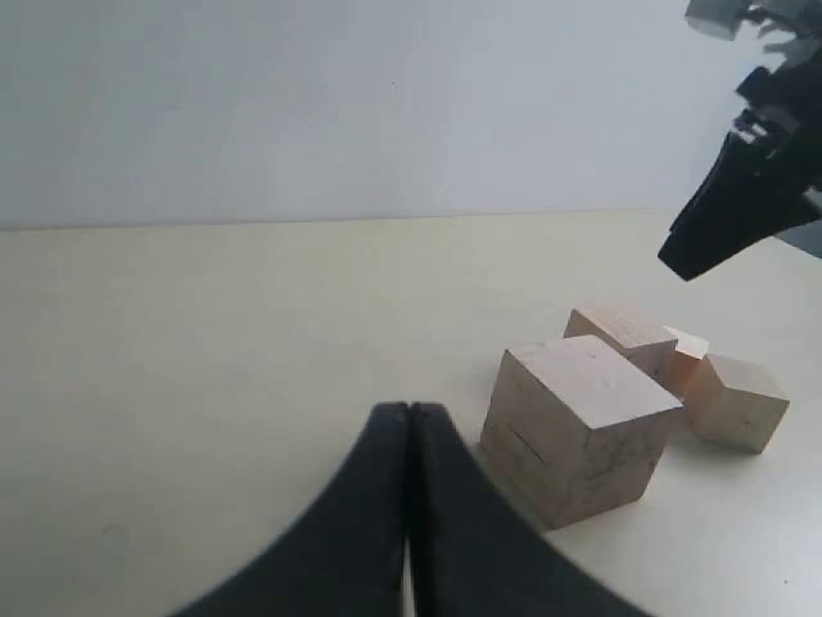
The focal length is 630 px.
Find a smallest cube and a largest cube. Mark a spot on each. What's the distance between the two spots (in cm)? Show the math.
Smallest cube: at (685, 354), depth: about 51.9 cm
Largest cube: at (585, 424), depth: about 34.7 cm
Gap in the image plane: about 13.0 cm
Depth gap = 51.9 - 34.7 = 17.2 cm
Distance = sqrt(gap in the image plane^2 + depth gap^2) = sqrt(13.0^2 + 17.2^2) = 21.6 cm
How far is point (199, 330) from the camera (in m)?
0.52
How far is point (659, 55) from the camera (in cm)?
88.4
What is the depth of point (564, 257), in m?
0.78
